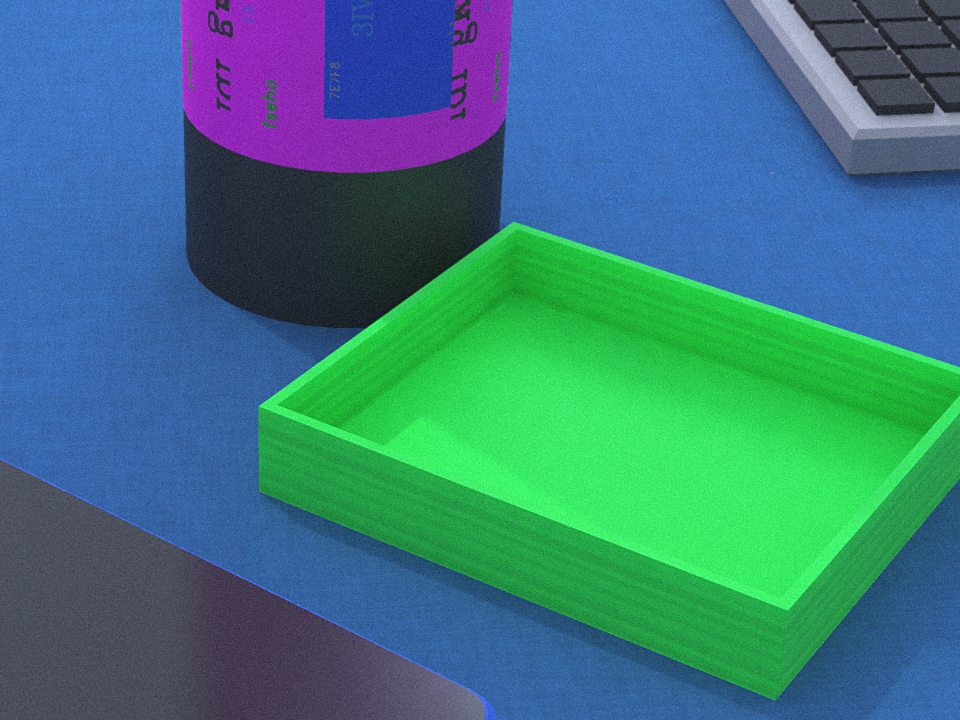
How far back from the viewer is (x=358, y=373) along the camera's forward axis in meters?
0.51

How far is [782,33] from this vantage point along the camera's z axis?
676mm

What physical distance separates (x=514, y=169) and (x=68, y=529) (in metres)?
0.20

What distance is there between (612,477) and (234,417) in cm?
8.4

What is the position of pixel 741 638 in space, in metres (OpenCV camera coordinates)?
(0.048, 0.051, 0.438)

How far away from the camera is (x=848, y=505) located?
49.1cm

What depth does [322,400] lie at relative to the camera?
0.50m

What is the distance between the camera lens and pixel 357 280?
54.3cm

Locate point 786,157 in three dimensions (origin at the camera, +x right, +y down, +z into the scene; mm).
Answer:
(82, -54, 638)

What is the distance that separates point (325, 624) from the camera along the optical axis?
0.44 m

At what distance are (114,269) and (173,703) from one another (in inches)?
6.85

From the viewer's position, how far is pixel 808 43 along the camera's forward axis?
0.67 m

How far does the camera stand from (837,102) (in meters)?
0.64

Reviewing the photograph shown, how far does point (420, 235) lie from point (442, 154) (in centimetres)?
2.0

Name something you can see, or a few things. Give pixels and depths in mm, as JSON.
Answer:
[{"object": "tray", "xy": [625, 450], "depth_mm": 505}]

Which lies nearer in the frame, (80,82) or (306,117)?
(306,117)

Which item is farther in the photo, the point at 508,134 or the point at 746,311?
the point at 508,134
